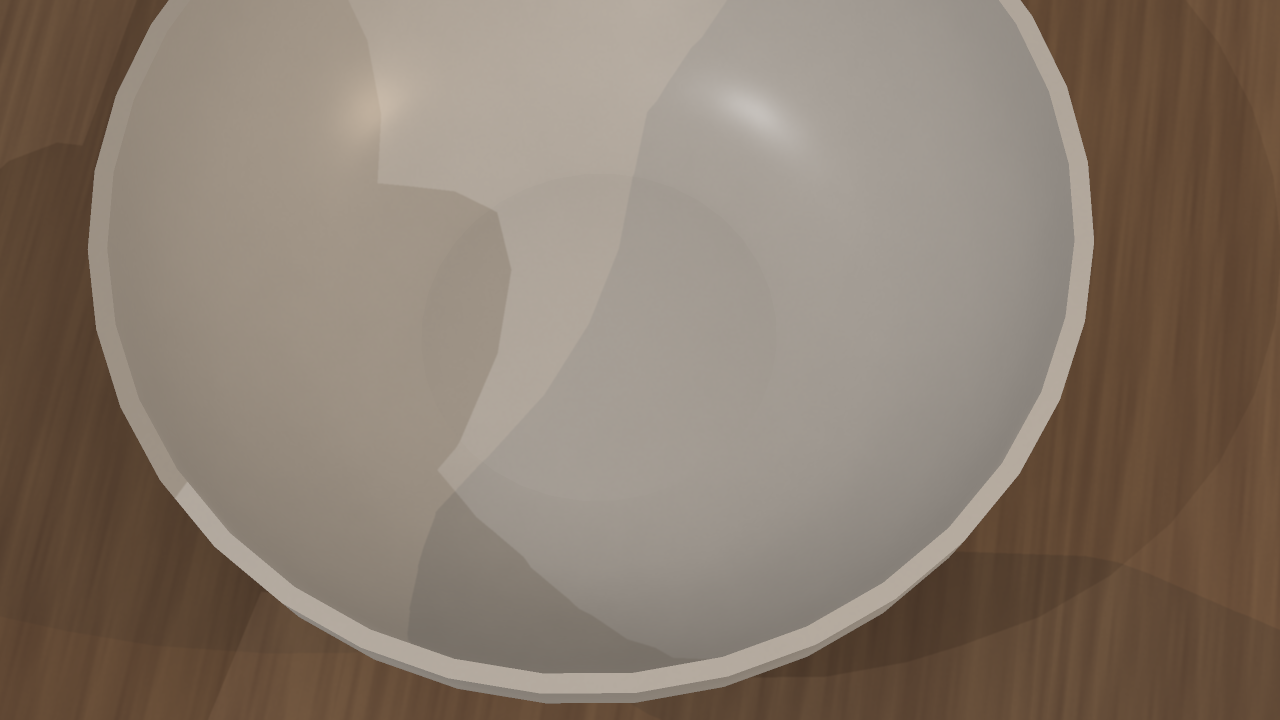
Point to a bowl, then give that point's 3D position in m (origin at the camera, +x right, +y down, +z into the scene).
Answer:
(590, 314), at (-0.009, -0.008, 0.442)

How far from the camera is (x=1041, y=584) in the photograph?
16.79 inches

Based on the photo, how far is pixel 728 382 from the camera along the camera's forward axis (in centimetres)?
43.7

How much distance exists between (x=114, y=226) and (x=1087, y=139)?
17.5cm

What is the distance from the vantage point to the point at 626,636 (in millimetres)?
405

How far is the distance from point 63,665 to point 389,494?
6.1 centimetres

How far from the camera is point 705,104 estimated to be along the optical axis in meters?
0.45

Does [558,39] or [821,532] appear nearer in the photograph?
[821,532]

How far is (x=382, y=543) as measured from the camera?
0.42 meters

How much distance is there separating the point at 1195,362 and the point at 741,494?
8.4 centimetres

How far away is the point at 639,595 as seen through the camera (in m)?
0.41

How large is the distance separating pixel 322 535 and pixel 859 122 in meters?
0.12

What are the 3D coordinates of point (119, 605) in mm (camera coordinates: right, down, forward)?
(-87, 41, 427)

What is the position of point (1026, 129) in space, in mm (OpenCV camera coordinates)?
(63, -37, 412)

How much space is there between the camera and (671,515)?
42.7 centimetres

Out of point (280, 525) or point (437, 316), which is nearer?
point (280, 525)

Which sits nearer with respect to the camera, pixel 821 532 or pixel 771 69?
pixel 821 532

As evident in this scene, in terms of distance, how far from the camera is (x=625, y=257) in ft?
1.46
